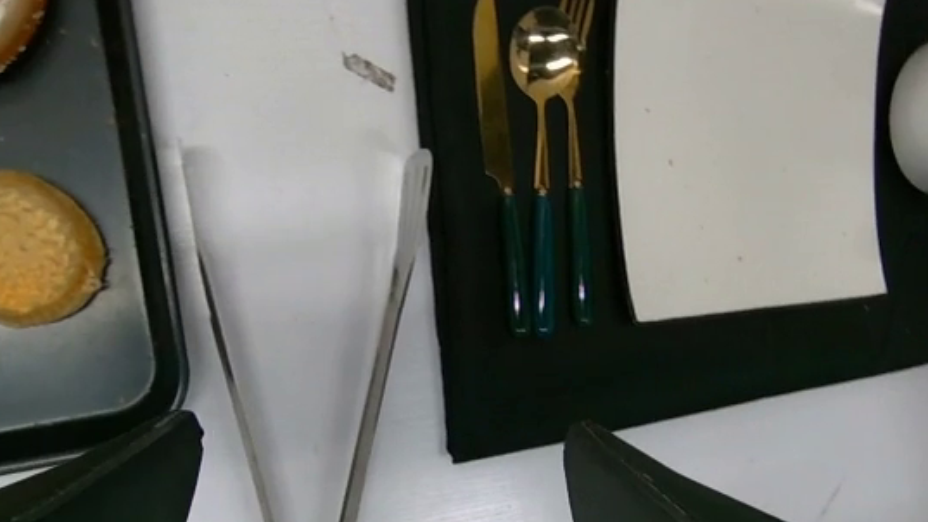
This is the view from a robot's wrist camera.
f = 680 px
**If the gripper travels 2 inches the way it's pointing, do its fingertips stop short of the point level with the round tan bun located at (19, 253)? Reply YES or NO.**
YES

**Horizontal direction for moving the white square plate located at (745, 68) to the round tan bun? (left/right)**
left

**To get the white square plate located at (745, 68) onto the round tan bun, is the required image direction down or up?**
down

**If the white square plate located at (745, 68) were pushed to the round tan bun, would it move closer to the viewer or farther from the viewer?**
closer

